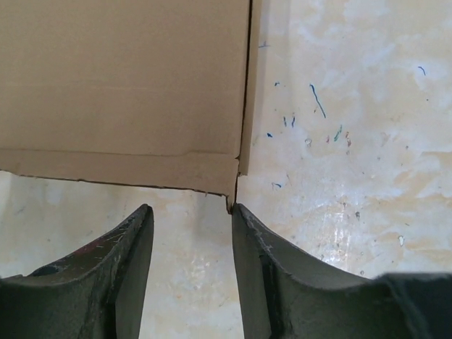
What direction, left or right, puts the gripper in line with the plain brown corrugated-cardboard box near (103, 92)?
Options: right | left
left
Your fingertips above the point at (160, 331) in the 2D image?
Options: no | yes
yes
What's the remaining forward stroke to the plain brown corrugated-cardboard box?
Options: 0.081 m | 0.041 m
0.081 m
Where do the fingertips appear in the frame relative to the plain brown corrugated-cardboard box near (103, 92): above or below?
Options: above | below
below
